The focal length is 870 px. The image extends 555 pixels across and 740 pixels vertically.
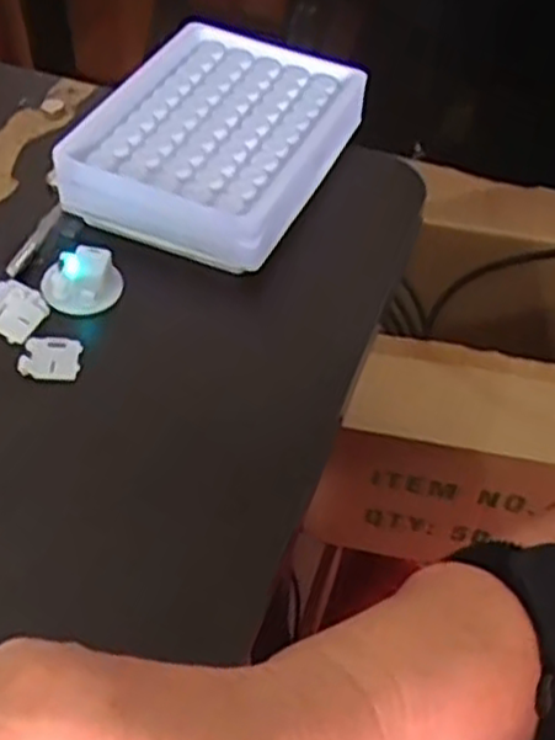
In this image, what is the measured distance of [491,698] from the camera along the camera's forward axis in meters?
0.237

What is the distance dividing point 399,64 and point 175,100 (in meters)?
0.592

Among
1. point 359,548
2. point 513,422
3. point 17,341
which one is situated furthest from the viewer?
point 359,548

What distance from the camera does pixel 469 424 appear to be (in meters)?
0.527

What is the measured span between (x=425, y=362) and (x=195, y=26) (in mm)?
257

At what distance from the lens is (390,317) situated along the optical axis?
2.073ft

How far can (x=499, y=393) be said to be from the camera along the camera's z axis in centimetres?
56.0

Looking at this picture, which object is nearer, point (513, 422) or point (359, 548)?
point (513, 422)

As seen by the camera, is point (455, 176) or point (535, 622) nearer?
point (535, 622)

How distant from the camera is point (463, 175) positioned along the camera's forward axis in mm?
718

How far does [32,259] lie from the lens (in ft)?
1.265

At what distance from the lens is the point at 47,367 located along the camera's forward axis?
34.6cm

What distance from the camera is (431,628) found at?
0.243 metres

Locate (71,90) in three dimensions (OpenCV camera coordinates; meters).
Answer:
(-0.109, -0.148, 0.471)

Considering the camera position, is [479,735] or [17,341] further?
[17,341]

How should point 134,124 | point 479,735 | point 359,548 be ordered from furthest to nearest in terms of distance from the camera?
point 359,548, point 134,124, point 479,735

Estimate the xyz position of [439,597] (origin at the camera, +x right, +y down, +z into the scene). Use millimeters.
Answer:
(49, 69, 258)

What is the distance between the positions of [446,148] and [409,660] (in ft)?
3.028

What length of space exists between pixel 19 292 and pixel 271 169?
120mm

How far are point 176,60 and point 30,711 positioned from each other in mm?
345

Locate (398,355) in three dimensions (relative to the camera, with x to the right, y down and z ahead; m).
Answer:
(0.081, -0.010, 0.584)

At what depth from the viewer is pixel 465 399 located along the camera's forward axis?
1.806 ft

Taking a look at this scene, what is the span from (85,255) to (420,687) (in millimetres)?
226
